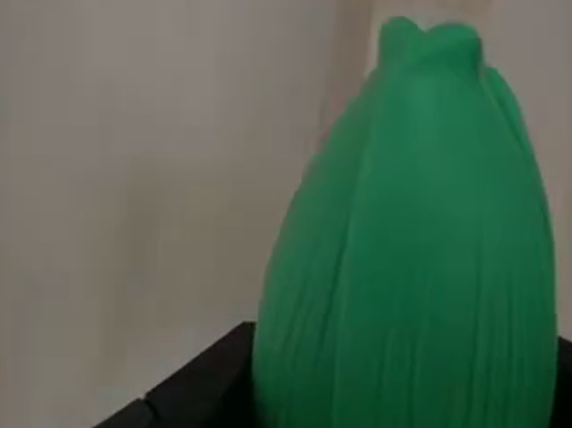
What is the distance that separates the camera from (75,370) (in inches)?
7.37

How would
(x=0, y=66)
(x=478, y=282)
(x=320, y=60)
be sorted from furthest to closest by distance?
(x=320, y=60)
(x=0, y=66)
(x=478, y=282)

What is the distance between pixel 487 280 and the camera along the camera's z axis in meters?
0.071

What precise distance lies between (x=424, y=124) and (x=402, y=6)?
0.500 ft

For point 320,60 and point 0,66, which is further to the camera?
point 320,60

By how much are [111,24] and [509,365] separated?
0.529ft

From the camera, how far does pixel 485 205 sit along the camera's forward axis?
2.86 inches

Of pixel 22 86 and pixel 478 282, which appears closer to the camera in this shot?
pixel 478 282

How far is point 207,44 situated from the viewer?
7.68 inches

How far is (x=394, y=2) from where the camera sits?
210 mm

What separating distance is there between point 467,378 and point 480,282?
0.012 metres

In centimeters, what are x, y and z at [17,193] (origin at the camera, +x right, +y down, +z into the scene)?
(-8.0, -0.6, 18.3)

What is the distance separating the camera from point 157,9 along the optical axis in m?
0.191

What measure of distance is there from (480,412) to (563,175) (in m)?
0.185

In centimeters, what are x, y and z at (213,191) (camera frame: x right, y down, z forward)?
(-2.3, -0.7, 19.6)

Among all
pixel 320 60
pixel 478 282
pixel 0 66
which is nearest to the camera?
pixel 478 282

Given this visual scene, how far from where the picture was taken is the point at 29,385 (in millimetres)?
184

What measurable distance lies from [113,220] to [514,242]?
14.3cm

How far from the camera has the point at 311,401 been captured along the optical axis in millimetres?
75

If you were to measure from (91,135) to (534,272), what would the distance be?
0.489ft

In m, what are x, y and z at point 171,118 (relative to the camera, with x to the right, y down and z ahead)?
(-0.036, -0.030, 0.193)

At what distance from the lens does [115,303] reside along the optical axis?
0.190 m

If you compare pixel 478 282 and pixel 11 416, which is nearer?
pixel 478 282
